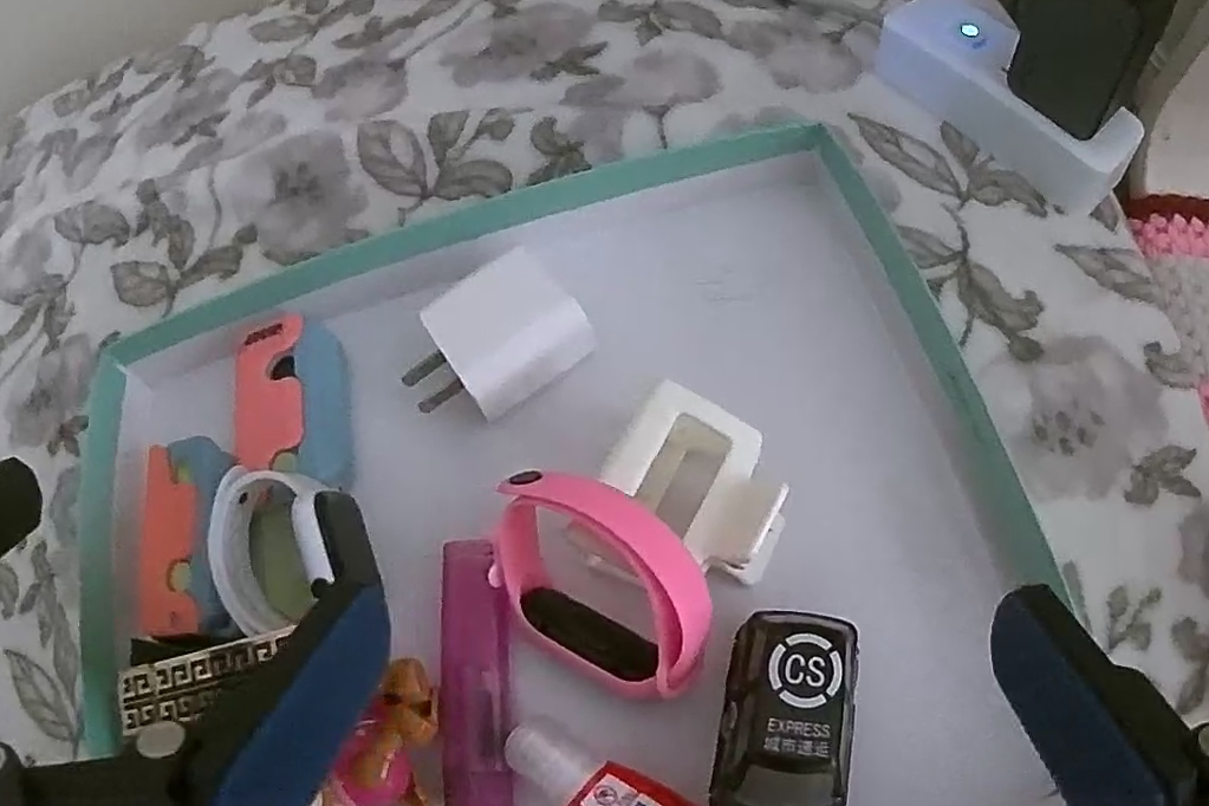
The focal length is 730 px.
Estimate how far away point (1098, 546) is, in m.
0.195
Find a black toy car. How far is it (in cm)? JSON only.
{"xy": [779, 773], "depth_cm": 14.2}
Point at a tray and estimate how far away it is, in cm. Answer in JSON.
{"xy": [746, 272], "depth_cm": 24.5}
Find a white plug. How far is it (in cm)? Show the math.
Pixel: (504, 331)
Endpoints: (452, 287), (526, 397)
Span in the image = √((526 − 452)² + (397 − 287)²) = 133 px
Physical span ≈ 4.1 cm
Distance from the camera = focal length × physical span ÷ span in the image = 730 × 4.1 ÷ 133 = 22.5 cm
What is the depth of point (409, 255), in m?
0.238
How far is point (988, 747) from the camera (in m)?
0.169
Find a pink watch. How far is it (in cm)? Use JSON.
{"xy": [642, 667], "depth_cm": 17.6}
